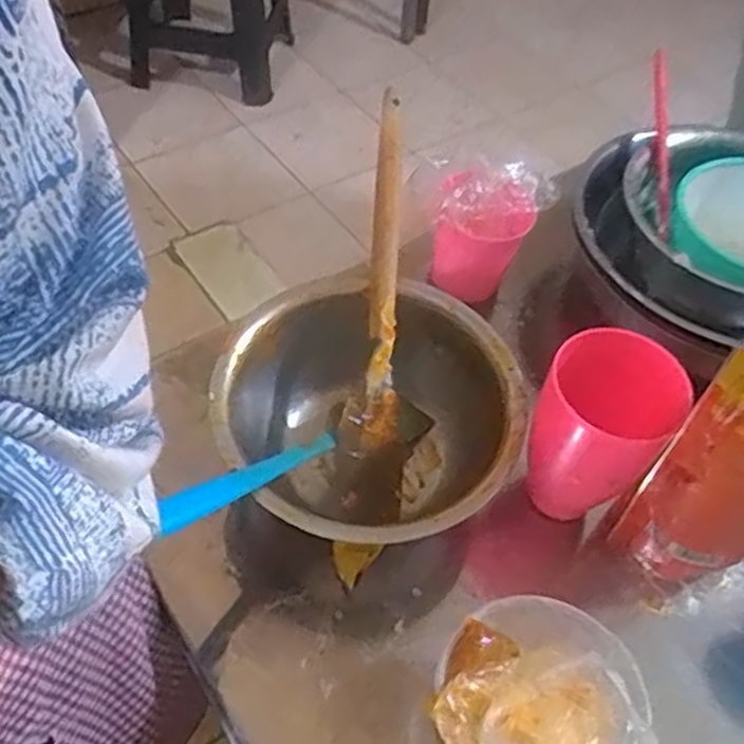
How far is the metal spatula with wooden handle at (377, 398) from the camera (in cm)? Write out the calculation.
Edges: (387, 88), (379, 449)
Real size ≈ 24.6 cm
Apparent size = √((387 - 379)² + (449 - 88)²) = 361 px
Focal length ≈ 770 px
Distance = focal length · real size / apparent size = 770 · 24.6 / 361 = 52.5 cm
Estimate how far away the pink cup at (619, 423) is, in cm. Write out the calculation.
Edges: (580, 331), (580, 517)
Real size ≈ 12.0 cm
Apparent size = 517 - 331 = 186 px
Distance = focal length · real size / apparent size = 770 · 12.0 / 186 = 49.7 cm
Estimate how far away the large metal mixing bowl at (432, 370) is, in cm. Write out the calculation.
Edges: (209, 410), (527, 410)
Real size ≈ 21.0 cm
Apparent size = 527 - 209 = 318 px
Distance = focal length · real size / apparent size = 770 · 21.0 / 318 = 50.8 cm
